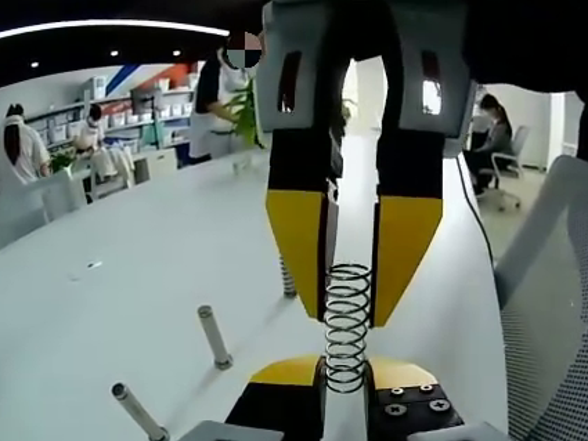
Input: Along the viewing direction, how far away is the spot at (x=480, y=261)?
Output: 0.325 m.
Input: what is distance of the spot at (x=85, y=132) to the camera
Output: 2.447 m.
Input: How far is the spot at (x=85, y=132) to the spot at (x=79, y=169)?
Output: 0.929 m.
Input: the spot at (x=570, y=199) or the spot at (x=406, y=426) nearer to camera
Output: The spot at (x=406, y=426).
